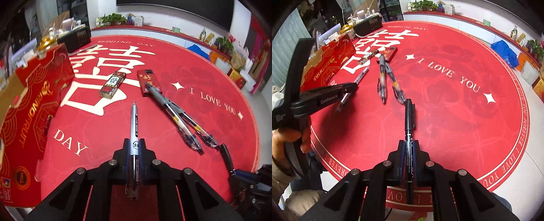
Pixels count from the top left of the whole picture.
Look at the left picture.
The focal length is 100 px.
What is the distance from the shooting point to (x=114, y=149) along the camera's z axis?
12.4 centimetres

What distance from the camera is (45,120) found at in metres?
0.13

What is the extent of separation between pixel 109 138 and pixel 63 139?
7.4 cm

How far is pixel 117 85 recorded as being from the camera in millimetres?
177

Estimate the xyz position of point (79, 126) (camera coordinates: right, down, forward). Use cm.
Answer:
(-8.1, 1.6, 14.0)

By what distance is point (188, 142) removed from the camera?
124 mm

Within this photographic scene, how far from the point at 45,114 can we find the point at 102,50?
0.27 meters

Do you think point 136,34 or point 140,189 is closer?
point 140,189

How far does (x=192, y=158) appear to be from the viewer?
11.6cm

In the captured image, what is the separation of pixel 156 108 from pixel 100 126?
8.8 centimetres

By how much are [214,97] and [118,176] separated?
0.795ft

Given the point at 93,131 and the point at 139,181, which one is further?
the point at 93,131

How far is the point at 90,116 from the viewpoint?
0.15 meters

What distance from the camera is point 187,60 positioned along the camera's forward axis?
27.0 cm

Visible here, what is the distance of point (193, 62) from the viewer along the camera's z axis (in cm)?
26.6

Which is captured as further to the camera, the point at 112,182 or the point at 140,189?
the point at 140,189

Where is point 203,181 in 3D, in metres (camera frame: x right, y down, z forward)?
(0.049, 0.046, 0.049)
